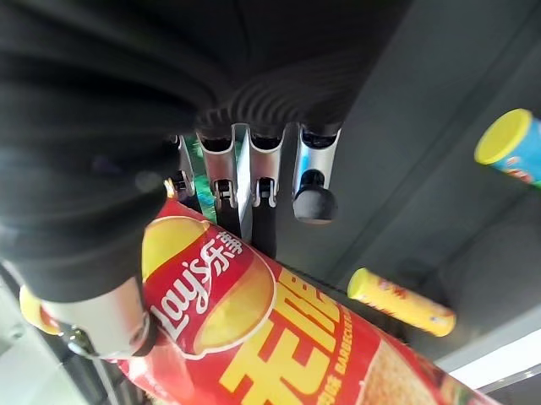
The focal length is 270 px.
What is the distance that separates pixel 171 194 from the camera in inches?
5.20

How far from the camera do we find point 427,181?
540 millimetres

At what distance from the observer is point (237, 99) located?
0.071m

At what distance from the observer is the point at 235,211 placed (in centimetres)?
14.5

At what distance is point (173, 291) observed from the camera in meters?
0.094

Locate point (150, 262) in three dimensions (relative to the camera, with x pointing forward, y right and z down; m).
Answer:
(0.099, -0.040, 0.018)

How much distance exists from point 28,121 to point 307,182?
4.08 inches

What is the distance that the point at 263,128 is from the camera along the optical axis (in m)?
0.094

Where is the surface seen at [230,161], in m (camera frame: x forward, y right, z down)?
(0.136, -0.014, -0.028)

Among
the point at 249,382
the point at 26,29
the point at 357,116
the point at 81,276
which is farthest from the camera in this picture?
the point at 357,116

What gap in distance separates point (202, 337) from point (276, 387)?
0.028m

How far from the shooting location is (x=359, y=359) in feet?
0.317

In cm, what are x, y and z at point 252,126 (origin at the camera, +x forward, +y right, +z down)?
(9.9, -0.2, -3.3)

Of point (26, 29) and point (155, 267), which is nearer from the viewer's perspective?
point (26, 29)

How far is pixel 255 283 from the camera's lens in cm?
10.5

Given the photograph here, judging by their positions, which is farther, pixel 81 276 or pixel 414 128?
pixel 414 128

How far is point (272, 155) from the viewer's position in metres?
0.126

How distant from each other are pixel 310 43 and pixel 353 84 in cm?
2.4

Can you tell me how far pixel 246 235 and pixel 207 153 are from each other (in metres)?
0.053

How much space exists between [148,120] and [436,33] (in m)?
0.521

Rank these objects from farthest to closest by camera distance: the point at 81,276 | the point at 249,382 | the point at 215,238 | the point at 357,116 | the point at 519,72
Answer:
the point at 357,116 → the point at 519,72 → the point at 215,238 → the point at 249,382 → the point at 81,276

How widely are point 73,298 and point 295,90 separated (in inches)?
3.05

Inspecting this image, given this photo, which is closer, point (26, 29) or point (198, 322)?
point (26, 29)
